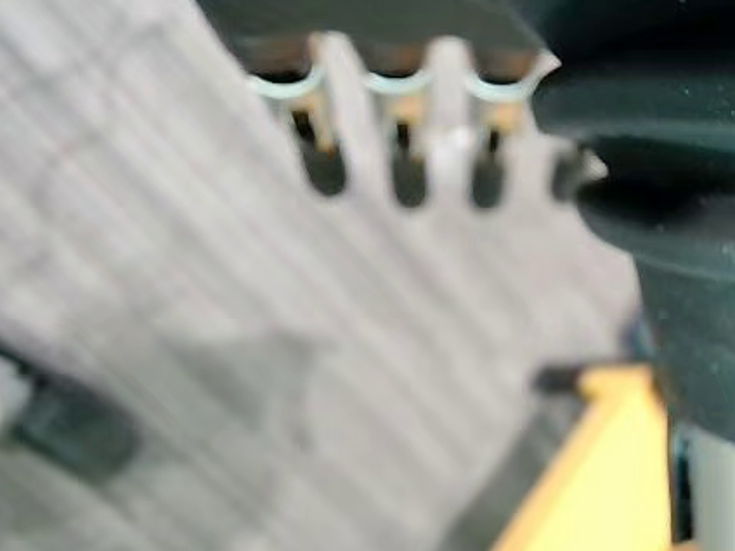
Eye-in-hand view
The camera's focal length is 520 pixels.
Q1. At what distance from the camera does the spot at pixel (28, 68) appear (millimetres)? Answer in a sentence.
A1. The depth of the spot at pixel (28, 68) is 561 mm.

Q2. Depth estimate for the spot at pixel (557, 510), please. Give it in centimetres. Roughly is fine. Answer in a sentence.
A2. The range from the camera to the spot at pixel (557, 510) is 49 cm.

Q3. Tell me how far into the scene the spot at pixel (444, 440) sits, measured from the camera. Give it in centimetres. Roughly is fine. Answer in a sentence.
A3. The spot at pixel (444, 440) is at a depth of 66 cm.

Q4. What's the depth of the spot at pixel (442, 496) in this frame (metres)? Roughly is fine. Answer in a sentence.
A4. Seen from the camera, the spot at pixel (442, 496) lies at a depth of 0.64 m.

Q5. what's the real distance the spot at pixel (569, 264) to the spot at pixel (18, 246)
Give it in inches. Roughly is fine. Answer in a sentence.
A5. From the spot at pixel (569, 264) to the spot at pixel (18, 246) it is 27 in.

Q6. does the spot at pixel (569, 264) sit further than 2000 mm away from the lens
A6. No.

